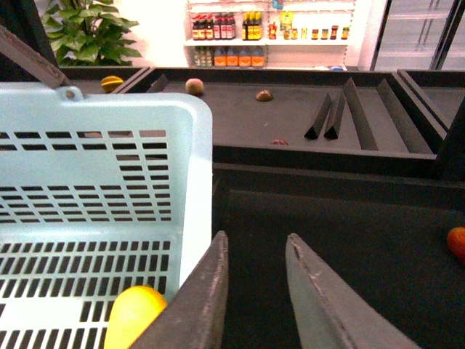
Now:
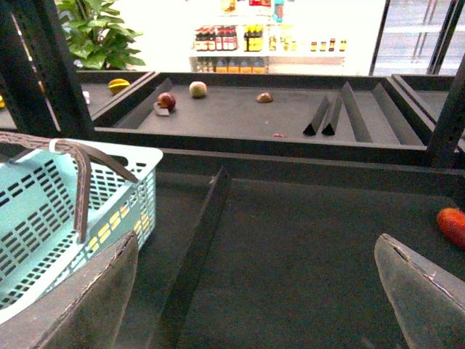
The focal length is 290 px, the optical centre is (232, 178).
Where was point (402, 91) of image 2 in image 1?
[409, 88]
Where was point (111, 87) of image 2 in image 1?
[104, 85]
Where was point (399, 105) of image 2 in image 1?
[405, 105]
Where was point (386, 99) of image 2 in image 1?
[391, 97]
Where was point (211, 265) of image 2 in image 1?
hidden
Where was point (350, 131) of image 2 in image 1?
[354, 134]
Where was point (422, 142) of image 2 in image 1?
[431, 149]
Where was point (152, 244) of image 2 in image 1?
hidden
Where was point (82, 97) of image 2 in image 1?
hidden
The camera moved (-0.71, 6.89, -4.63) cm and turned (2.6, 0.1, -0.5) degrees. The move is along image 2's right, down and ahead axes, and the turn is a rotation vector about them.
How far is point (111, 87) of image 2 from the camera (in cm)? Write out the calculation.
Same point in image 1: (104, 85)
Lens distortion: small
Without the rotation = (104, 85) rotated by (-2.6, -0.1, 0.5) degrees = (106, 98)
Shift in y = 98 − 87 = 11 px
Pixels from centre = 98 − 178 = -80 px
Depth = (focal length × move down − pixels from centre × move ahead) / shift = (290 × 6.89 − (-80) × (-4.63)) / 11 = (1998.1 − 370.4) / 11 = 1627.7 / 11 = 148.0 cm
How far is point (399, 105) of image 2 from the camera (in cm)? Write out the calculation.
Same point in image 1: (405, 105)
Lens distortion: small
Without the rotation = (405, 105) rotated by (-2.6, -0.1, 0.5) degrees = (403, 120)
Shift in y = 120 − 105 = 15 px
Pixels from centre = 120 − 178 = -58 px
Depth = (focal length × move down − pixels from centre × move ahead) / shift = (290 × 6.89 − (-58) × (-4.63)) / 15 = (1998.1 − 268.54) / 15 = 1729.56 / 15 = 115.3 cm
